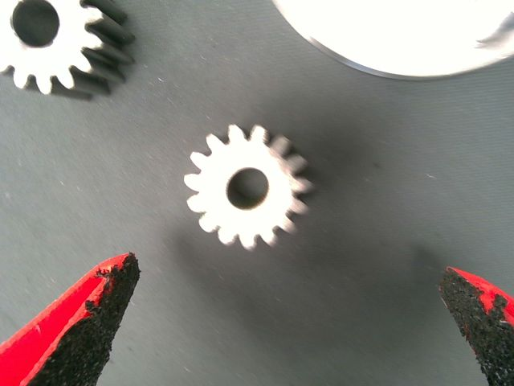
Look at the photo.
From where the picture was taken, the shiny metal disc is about 11.1cm away.
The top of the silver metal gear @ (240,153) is 2.3cm above the tabletop.
